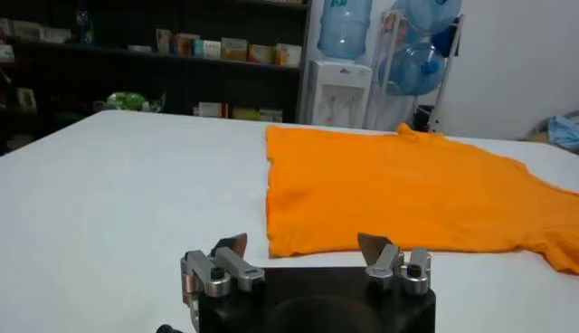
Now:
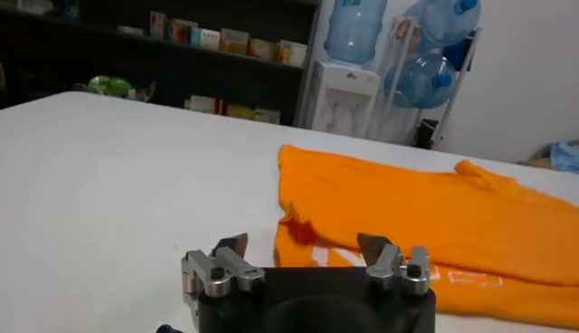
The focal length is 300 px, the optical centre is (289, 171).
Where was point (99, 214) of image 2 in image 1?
[149, 193]
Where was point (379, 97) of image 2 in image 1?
[373, 88]
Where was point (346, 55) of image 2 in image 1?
[338, 52]
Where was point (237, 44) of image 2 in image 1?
[237, 52]
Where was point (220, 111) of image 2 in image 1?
[226, 115]
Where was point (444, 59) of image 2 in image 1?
[432, 47]
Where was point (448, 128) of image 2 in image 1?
[442, 111]
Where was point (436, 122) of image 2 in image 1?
[432, 107]
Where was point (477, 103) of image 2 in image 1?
[470, 85]
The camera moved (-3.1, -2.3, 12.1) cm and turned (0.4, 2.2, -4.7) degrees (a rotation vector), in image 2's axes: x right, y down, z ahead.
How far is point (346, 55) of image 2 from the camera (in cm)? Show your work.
In image 1: (338, 52)
Lens distortion: small
Corrected for the turn = (338, 52) rotated by (-0.4, -2.2, 4.7) degrees = (336, 59)
Parallax in x = 336 - 346 = -10 px
Pixels from centre = 336 - 289 = 47 px
Depth = (focal length * move right - pixels from centre * move ahead) / parallax = (300 * (-3.1) - 47 * 12.1) / (-10) = (-930 - 568.7) / (-10) = -1498.7 / (-10) = 149.9 cm
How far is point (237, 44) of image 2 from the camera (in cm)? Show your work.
In image 1: (237, 52)
Lens distortion: small
Corrected for the turn = (237, 52) rotated by (-0.4, -2.2, 4.7) degrees = (235, 49)
Parallax in y = 49 - 44 = 5 px, too small to triangulate
Depth by eye ~ 156.3 cm
